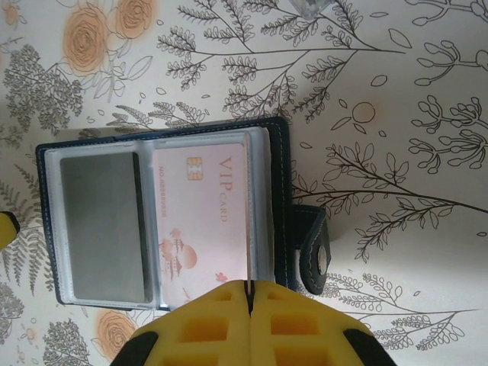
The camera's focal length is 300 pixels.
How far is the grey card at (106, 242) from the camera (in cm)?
17.7
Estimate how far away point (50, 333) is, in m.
0.226
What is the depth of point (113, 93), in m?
0.180
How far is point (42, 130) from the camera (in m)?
0.209
